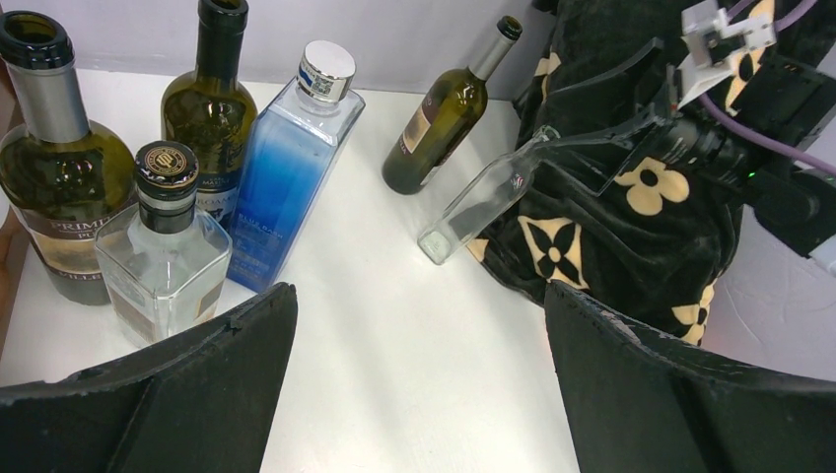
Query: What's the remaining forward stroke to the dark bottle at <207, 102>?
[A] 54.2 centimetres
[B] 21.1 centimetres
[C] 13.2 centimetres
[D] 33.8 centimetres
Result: [B] 21.1 centimetres
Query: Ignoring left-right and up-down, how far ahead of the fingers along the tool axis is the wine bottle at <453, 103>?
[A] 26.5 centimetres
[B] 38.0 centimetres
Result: [B] 38.0 centimetres
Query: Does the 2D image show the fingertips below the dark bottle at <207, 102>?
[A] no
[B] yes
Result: [B] yes
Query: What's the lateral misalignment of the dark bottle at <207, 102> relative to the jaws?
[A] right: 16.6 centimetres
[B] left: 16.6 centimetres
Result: [B] left: 16.6 centimetres
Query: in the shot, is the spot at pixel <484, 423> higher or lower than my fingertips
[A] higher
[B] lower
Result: [B] lower
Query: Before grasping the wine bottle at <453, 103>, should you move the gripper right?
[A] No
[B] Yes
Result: [B] Yes
